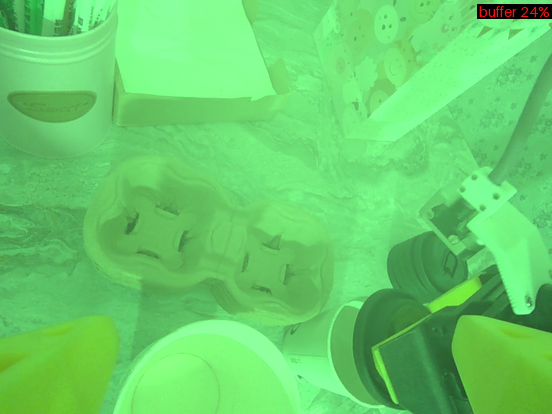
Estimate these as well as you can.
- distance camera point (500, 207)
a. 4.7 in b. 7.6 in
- b
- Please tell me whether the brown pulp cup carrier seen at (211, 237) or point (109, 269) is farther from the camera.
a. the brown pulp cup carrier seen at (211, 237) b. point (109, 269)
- a
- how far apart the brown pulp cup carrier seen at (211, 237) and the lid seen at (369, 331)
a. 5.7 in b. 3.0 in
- a
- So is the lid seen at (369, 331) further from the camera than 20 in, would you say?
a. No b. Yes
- a
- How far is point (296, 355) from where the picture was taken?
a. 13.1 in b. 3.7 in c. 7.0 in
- a
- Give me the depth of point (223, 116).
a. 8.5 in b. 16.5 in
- b
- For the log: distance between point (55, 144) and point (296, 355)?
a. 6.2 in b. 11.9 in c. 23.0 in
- b
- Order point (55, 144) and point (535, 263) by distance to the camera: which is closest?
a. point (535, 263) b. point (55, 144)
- a
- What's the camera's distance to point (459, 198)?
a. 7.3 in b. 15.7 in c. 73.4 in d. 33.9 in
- a
